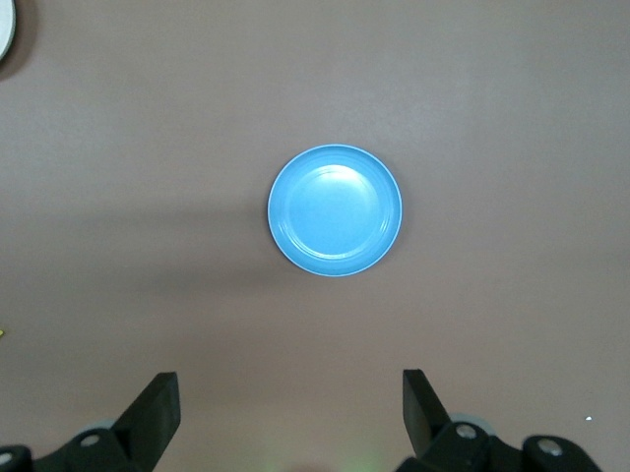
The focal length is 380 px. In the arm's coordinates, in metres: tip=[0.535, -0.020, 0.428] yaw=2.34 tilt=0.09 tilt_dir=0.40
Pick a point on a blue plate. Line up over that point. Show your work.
Blue plate: at (336, 204)
Going straight down, the gripper lands at: (316, 221)
Gap right in the image ≈ 0.030 m
Gap up in the image ≈ 0.025 m
Image right, in the arm's axes = (cos(yaw), sin(yaw)) = (cos(2.34), sin(2.34)) = (-0.696, 0.718)
Image up, in the arm's axes = (-sin(yaw), cos(yaw)) = (-0.718, -0.696)
Move = gap right × image right + gap up × image up = 0.030 × (-0.696, 0.718) + 0.025 × (-0.718, -0.696) = (-0.039, 0.004) m
New position = tip + move = (0.535, -0.020) + (-0.039, 0.004) = (0.496, -0.016) m
Distance to move = √((-0.039)² + 0.004²) = 0.039 m
Lined up to begin with (within 0.02 m)? 0.039 ≥ 0.02, so no
